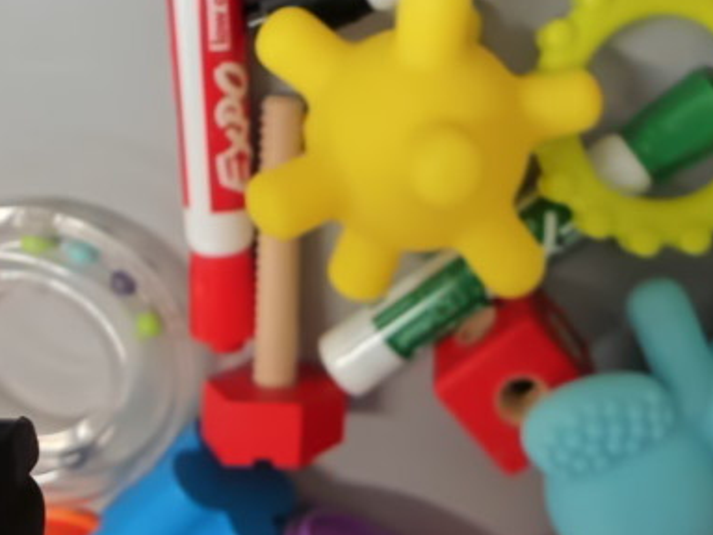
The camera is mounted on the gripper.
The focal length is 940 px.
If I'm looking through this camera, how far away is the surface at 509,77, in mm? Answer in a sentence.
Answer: The estimated depth of the surface at 509,77 from the camera is 193mm.
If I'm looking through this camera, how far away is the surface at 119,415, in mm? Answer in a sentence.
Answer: The estimated depth of the surface at 119,415 from the camera is 268mm.
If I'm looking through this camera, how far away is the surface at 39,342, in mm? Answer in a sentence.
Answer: The estimated depth of the surface at 39,342 from the camera is 265mm.
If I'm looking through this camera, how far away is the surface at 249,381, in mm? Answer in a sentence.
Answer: The estimated depth of the surface at 249,381 from the camera is 248mm.
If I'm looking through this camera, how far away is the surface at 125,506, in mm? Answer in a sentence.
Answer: The estimated depth of the surface at 125,506 from the camera is 255mm.
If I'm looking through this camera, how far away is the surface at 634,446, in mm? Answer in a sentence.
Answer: The estimated depth of the surface at 634,446 from the camera is 218mm.
